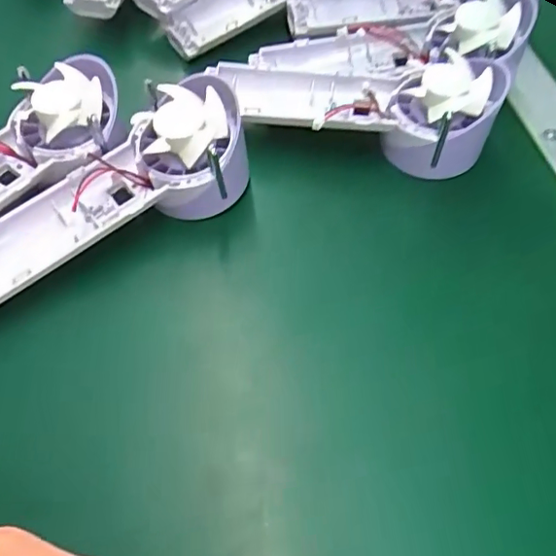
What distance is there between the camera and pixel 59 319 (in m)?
0.33

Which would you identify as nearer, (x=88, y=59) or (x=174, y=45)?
(x=88, y=59)

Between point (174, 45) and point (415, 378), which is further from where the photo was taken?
point (415, 378)

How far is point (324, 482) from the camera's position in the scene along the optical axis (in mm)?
486

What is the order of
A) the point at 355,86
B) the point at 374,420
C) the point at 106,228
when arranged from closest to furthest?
the point at 106,228
the point at 355,86
the point at 374,420

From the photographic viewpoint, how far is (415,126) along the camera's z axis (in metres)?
0.31

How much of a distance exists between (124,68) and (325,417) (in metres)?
0.33

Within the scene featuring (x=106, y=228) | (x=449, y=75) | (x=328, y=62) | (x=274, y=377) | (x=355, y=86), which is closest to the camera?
(x=106, y=228)

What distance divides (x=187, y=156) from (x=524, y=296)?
29.0 centimetres

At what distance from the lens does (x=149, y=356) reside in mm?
381

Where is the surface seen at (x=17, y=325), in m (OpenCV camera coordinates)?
(-0.156, 0.028, 0.328)

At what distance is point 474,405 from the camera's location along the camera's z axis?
47.3 cm

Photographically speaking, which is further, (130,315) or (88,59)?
(130,315)

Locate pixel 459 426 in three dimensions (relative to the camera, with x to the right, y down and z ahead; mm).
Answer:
(159, 130, 479)

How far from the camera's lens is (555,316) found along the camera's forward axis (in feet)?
1.44

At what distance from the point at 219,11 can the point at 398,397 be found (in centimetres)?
34.3

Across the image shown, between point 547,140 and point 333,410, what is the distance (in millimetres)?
267

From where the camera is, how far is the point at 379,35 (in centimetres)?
36.5

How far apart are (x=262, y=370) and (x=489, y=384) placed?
198 mm

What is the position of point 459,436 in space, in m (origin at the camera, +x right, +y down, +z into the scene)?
(0.160, 0.140, 0.482)

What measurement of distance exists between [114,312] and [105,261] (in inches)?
1.75

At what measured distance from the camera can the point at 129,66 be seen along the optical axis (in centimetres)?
43.0

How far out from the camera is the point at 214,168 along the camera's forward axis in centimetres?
27.8
